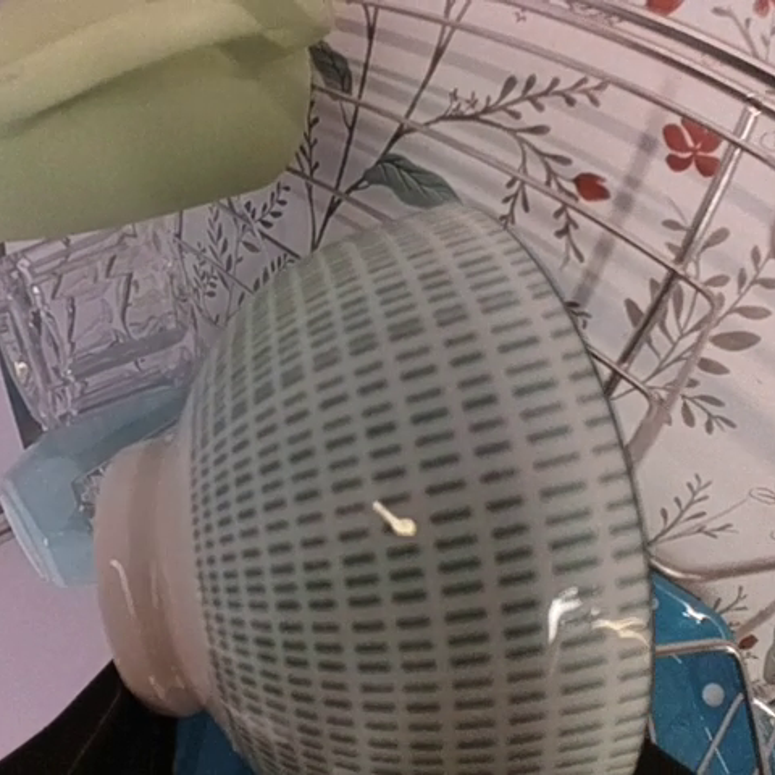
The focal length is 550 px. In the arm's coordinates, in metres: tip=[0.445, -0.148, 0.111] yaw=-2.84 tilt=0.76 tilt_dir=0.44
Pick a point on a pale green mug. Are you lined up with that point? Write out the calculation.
Pale green mug: at (78, 113)
Going straight down, the gripper lands at: (580, 413)
Offset right in the picture ≈ -0.087 m
Offset up in the picture ≈ 0.091 m
Picture right, in the arm's axes = (cos(yaw), sin(yaw)) = (cos(-2.84), sin(-2.84)) = (-0.955, -0.297)
Picture up, in the arm's axes = (-sin(yaw), cos(yaw)) = (0.297, -0.955)
Move = offset right × picture right + offset up × picture up = -0.087 × (-0.955, -0.297) + 0.091 × (0.297, -0.955) = (0.110, -0.061) m
New position = tip + move = (0.445, -0.148) + (0.110, -0.061) = (0.555, -0.209) m
Distance to move = √(0.110² + (-0.061)²) = 0.126 m
Lined up (within 0.02 m)? 0.126 ≥ 0.02, so no
